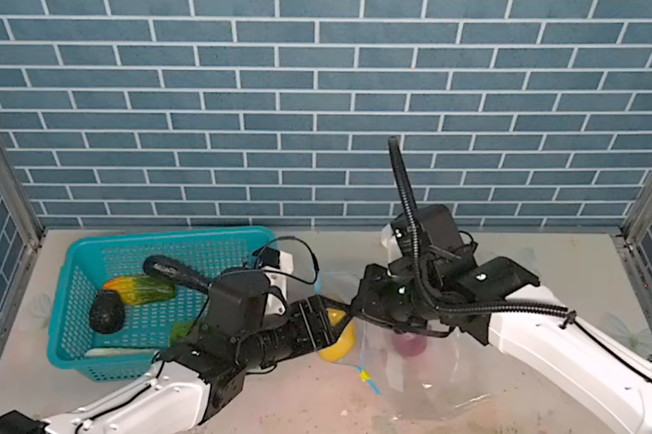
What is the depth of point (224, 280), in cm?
69.9
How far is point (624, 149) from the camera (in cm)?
112.9
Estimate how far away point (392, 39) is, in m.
0.96
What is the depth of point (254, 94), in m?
1.04
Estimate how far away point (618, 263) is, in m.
1.21
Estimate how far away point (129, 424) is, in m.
0.54
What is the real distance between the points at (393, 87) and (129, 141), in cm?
46.7
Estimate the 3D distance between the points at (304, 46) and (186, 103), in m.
0.22
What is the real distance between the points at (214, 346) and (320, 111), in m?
0.52
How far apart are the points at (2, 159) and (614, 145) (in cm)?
108.5
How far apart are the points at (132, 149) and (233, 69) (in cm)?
25.0
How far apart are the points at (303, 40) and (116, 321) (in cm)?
54.1
